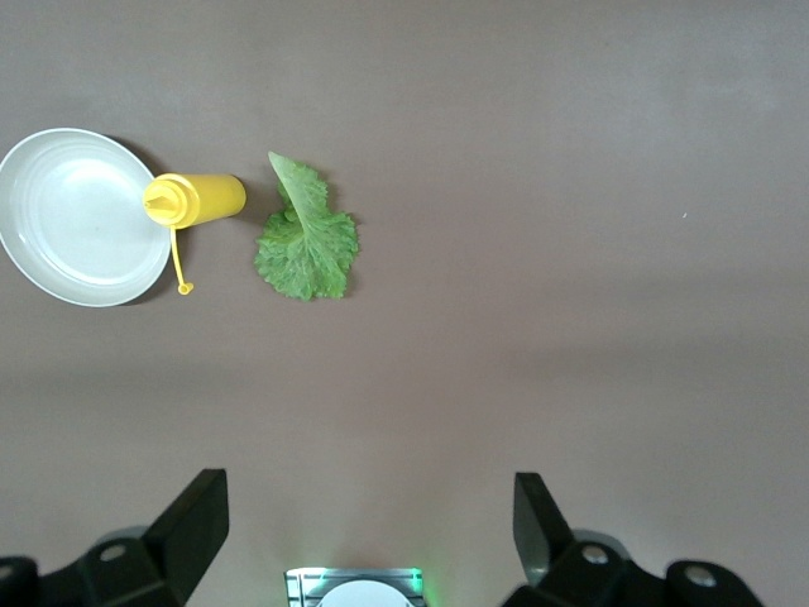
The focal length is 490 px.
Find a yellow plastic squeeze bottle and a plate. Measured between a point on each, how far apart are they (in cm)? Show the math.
Yellow plastic squeeze bottle: pixel (178, 201), depth ≈ 41.1 cm
Plate: pixel (80, 234), depth ≈ 56.8 cm
Gap in the image plane ≈ 19.0 cm
Depth gap = 56.8 − 41.1 = 15.7 cm
Distance = √(gap in the image plane² + depth gap²) = √(19.0² + 15.7²) = 24.6 cm
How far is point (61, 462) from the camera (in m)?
0.66
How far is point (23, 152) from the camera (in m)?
0.53
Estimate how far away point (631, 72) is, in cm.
51.9
